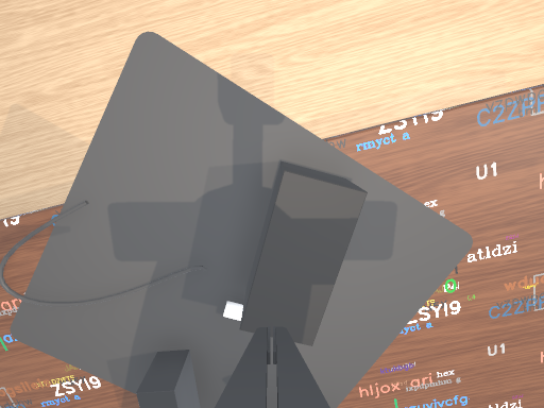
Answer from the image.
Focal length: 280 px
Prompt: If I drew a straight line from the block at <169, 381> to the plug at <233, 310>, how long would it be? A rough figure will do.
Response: 0.10 m

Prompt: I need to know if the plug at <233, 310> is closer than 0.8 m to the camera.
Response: Yep

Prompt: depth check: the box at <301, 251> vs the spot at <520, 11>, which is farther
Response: The spot at <520, 11>

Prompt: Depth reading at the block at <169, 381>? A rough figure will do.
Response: 0.31 m

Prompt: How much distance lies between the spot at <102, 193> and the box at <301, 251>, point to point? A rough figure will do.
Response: 0.23 m

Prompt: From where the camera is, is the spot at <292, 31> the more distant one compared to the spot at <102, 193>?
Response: Yep

